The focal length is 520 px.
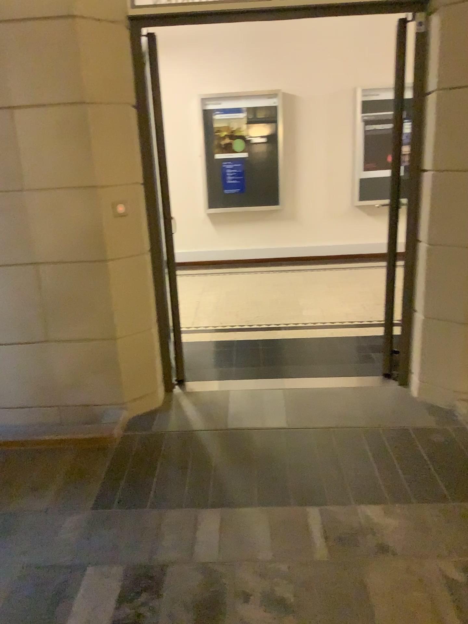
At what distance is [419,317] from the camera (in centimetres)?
297

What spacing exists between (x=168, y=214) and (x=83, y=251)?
62cm

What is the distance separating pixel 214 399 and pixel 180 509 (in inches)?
39.8

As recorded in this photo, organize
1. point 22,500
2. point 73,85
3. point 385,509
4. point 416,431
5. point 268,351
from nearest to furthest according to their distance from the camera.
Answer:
point 385,509
point 22,500
point 73,85
point 416,431
point 268,351

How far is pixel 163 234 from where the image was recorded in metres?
3.10

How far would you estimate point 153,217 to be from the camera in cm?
305

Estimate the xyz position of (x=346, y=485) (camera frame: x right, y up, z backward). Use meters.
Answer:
(0.51, -0.80, -2.31)

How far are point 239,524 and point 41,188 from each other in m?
1.87

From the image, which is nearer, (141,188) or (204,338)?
(141,188)

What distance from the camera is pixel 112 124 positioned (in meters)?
2.64

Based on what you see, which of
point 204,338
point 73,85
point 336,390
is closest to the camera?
point 73,85

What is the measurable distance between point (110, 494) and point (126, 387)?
0.76 meters

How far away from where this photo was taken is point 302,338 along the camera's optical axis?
13.6 ft

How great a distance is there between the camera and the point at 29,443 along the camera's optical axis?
8.97 feet

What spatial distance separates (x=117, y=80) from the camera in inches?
103

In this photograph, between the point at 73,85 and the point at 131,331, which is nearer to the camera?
the point at 73,85

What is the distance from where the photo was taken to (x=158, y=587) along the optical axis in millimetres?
1810

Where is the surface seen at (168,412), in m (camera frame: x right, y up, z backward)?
(-0.38, -0.63, -3.06)

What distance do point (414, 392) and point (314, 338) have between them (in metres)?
1.16

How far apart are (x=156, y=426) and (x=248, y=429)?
1.70 ft

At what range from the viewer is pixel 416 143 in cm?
280

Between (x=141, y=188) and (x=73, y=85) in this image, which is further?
(x=141, y=188)

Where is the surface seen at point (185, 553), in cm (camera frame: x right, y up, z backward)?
(-18, -94, -196)
